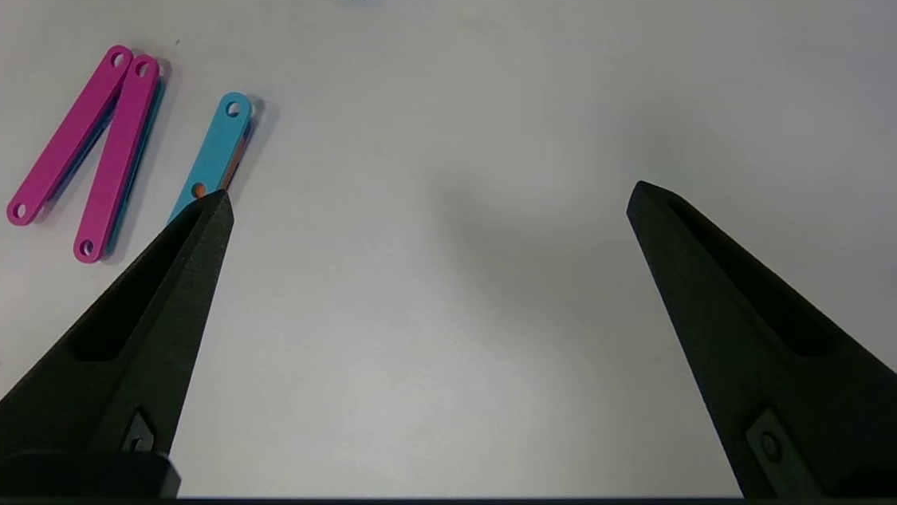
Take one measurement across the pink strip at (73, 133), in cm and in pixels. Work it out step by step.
Physical span ≈ 12.9 cm
Edge pixels: (15, 224), (128, 49)
Apparent span = √((128 - 15)² + (224 - 49)²) = 208 px
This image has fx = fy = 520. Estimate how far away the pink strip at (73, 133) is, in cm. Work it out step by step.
Depth = focal length × physical span / apparent span = 520 × 12.9 / 208 = 32.2 cm
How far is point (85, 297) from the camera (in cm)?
31.4
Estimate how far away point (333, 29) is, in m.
0.301
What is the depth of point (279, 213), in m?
0.292
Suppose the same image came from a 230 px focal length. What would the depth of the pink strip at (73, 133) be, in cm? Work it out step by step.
Depth = focal length × physical span / apparent span = 230 × 12.9 / 208 = 14.3 cm
